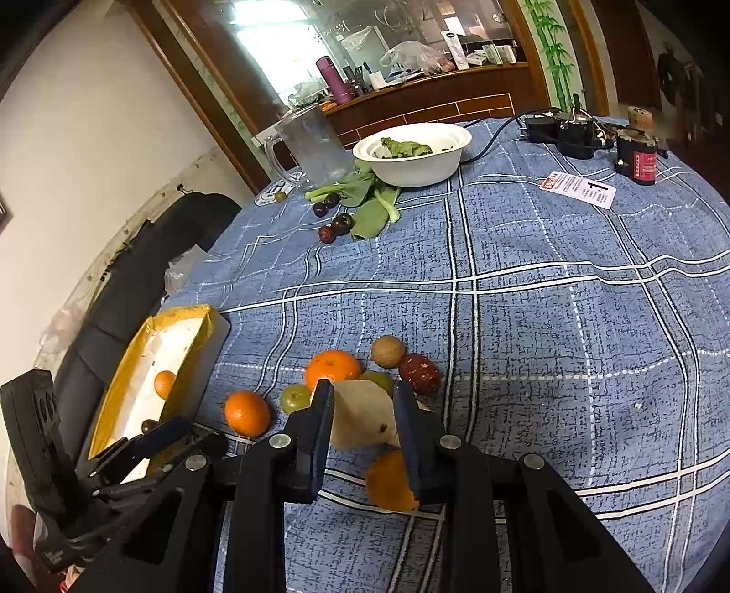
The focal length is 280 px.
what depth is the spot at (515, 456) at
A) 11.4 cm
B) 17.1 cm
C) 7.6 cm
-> A) 11.4 cm
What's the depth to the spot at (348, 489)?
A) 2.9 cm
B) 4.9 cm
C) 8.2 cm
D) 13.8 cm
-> D) 13.8 cm
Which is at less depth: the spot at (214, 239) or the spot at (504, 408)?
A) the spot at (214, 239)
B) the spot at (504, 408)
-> B) the spot at (504, 408)
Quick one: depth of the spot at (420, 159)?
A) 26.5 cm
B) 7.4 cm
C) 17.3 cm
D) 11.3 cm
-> A) 26.5 cm
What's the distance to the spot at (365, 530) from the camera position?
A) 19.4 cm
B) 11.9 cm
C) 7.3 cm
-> B) 11.9 cm
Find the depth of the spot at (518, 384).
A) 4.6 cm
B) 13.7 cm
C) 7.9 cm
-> B) 13.7 cm
